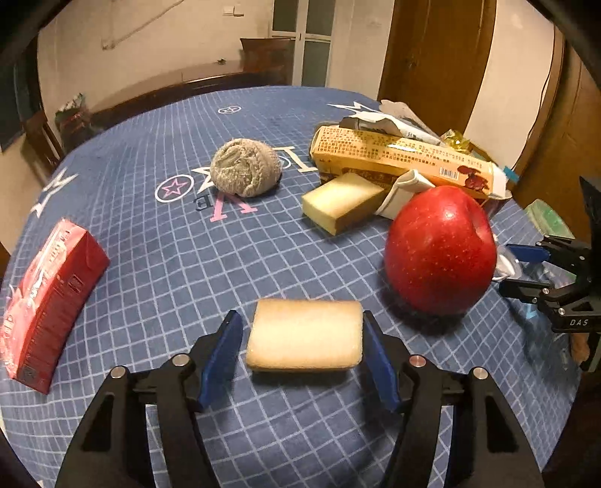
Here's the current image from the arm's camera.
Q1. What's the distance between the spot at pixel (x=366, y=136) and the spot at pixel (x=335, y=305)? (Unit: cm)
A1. 12

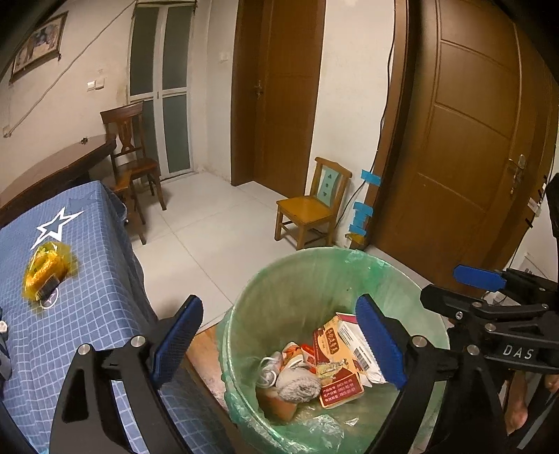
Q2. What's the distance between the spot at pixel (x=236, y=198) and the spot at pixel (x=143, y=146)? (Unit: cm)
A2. 99

